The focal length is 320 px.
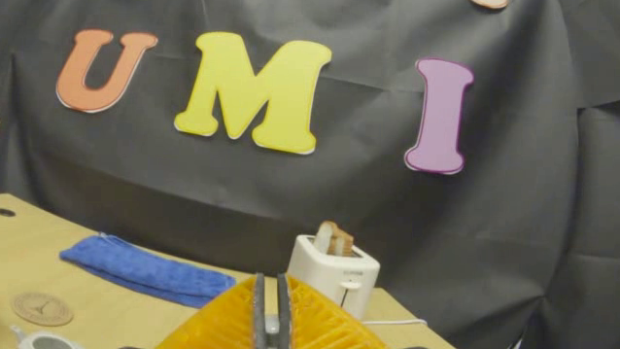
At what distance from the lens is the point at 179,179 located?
700 mm

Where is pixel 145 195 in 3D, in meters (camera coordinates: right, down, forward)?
(-0.405, 0.071, 0.692)

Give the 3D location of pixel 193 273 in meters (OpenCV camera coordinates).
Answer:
(-0.240, 0.248, 0.602)

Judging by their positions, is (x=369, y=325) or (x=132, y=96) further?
(x=132, y=96)

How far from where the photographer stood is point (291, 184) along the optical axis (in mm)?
709

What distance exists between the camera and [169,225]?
0.705 m

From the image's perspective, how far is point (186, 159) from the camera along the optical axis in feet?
2.316

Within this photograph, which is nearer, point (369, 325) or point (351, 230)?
point (369, 325)

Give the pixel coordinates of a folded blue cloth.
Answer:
(147, 273)

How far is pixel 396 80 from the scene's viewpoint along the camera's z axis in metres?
0.697

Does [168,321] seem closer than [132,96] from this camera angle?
Yes

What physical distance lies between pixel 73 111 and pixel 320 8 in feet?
2.613

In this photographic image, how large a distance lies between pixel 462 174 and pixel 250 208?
0.502 metres

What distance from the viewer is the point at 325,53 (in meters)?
0.723

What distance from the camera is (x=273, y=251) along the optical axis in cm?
72.5

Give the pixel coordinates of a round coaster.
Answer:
(42,308)

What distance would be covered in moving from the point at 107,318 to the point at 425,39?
0.957 metres

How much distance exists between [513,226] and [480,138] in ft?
0.858

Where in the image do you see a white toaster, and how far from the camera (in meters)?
(333, 273), 0.478 meters

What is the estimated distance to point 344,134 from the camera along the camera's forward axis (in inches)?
27.78
